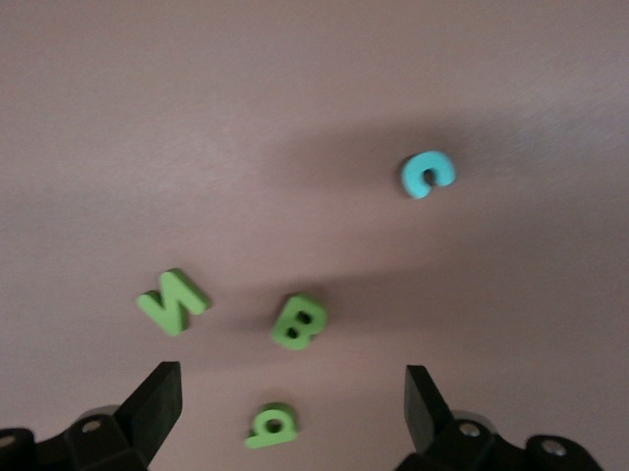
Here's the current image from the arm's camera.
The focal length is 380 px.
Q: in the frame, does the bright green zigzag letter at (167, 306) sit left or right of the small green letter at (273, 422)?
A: left
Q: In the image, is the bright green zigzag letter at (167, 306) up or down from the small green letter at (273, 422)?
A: up
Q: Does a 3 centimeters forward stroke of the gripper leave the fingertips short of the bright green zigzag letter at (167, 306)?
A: Yes
